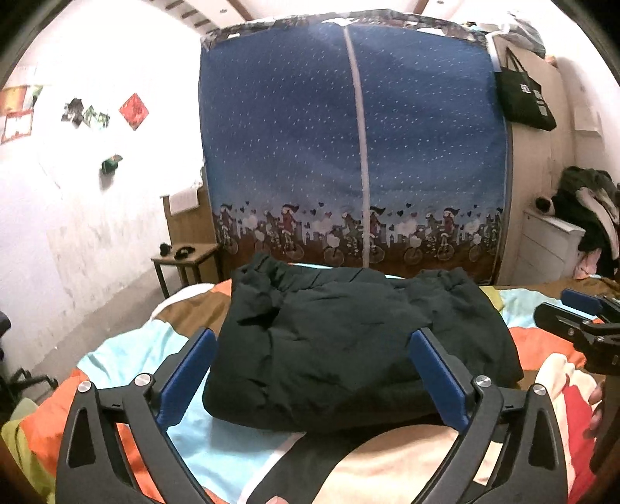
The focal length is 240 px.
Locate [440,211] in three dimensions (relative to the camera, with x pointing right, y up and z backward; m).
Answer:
(0.583, 0.226, -0.945)

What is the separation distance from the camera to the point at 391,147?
34.82 inches

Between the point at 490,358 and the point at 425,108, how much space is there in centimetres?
98.6

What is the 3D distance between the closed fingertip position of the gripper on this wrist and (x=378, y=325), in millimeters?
198

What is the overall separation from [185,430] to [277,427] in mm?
157

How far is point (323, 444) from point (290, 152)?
101.2 cm

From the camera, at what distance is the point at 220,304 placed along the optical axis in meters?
0.469

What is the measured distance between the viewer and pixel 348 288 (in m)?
0.355

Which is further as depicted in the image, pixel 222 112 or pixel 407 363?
pixel 222 112

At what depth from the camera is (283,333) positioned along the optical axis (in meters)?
0.321

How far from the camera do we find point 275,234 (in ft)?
3.678

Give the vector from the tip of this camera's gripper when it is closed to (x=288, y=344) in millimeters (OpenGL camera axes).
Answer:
(-31, -75, -173)

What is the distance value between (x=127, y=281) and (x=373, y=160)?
6.915 feet

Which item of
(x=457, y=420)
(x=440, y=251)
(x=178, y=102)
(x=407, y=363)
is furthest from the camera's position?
(x=178, y=102)

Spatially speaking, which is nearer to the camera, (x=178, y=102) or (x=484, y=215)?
(x=484, y=215)

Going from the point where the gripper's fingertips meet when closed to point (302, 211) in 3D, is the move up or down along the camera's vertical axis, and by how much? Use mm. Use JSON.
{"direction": "up", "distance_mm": 258}

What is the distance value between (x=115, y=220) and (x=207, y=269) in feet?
3.716

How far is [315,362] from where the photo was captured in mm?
281

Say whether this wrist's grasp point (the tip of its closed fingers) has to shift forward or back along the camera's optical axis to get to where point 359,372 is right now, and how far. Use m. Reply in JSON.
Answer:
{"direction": "forward", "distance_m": 0.134}

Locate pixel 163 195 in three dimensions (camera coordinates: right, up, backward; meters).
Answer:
(-0.951, 0.429, -1.272)

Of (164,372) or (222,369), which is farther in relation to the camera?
(222,369)

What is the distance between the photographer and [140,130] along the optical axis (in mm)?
1530

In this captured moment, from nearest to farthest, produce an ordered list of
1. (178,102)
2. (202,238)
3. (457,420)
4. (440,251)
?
(457,420) < (440,251) < (202,238) < (178,102)

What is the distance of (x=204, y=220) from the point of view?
1.285 m

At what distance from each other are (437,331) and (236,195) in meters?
1.052

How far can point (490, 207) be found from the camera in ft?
3.051

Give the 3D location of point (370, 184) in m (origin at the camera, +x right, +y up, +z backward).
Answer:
(0.248, 0.327, -0.948)
